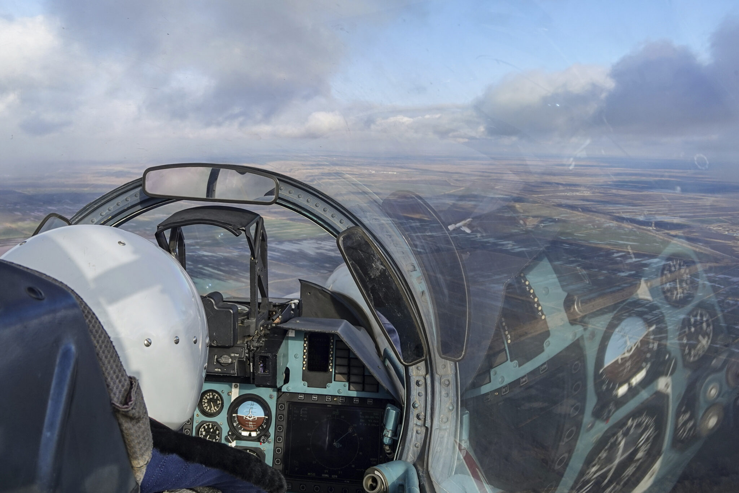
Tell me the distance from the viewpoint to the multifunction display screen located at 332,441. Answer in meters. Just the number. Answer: 1.45
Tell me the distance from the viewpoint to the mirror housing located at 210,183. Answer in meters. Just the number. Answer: 1.39
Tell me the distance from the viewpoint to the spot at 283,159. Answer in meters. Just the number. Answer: 1.44
